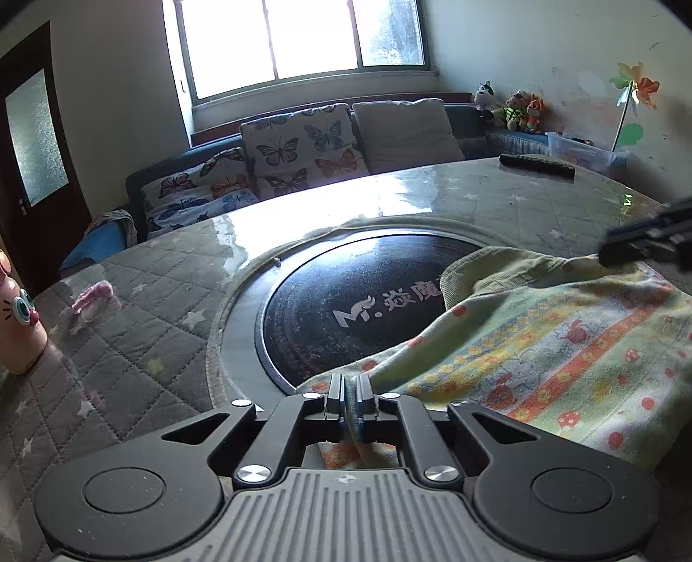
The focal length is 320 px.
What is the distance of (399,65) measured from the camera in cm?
225.0

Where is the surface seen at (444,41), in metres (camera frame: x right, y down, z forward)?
(0.817, -2.231, 1.964)

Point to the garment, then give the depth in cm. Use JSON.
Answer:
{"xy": [558, 346], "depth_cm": 14.9}

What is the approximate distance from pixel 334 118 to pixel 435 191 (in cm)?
139.9

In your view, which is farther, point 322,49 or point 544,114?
point 322,49

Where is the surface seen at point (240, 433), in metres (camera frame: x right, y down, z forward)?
(-0.030, 0.036, 0.080)

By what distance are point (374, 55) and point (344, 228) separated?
2742 millimetres

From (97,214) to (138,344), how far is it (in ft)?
6.393

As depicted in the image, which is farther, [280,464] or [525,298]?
[525,298]

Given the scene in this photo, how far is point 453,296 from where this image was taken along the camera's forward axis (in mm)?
227

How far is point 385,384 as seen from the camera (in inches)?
6.45

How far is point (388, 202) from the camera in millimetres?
423

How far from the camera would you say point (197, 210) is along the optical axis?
1393 mm

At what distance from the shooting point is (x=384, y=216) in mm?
386

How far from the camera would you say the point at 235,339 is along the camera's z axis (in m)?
0.243

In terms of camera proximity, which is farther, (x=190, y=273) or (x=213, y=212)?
(x=213, y=212)

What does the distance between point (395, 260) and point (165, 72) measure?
76.15 inches

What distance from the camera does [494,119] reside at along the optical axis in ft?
5.722
